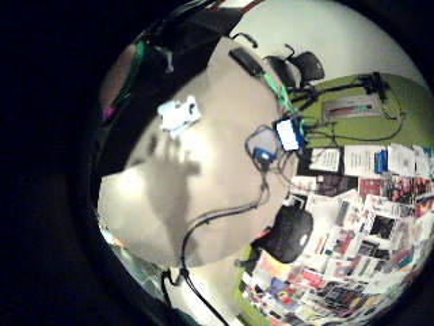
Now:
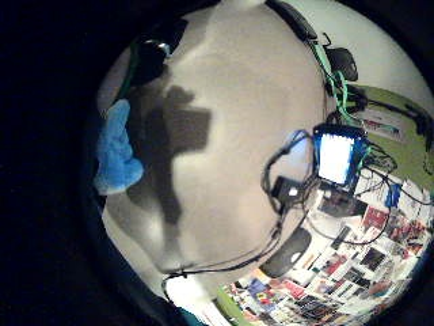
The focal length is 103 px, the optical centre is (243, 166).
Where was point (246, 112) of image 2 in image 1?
[232, 121]
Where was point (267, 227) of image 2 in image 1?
[256, 179]
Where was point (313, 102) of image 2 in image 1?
[269, 109]
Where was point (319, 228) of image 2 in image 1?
[320, 211]
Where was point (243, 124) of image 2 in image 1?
[232, 125]
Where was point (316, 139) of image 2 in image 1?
[275, 128]
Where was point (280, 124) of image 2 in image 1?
[247, 123]
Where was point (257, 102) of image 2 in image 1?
[236, 117]
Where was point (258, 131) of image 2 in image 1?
[238, 127]
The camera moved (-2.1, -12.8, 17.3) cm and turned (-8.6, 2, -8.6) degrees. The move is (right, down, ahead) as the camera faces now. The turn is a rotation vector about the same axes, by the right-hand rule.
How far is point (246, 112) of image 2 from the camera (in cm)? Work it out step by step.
Same point in image 1: (232, 121)
Lens distortion: too large to triangulate
Depth ≈ 9.7 cm
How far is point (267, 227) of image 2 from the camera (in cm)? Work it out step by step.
Same point in image 1: (256, 179)
Lens distortion: too large to triangulate
Depth ≈ 18.8 cm
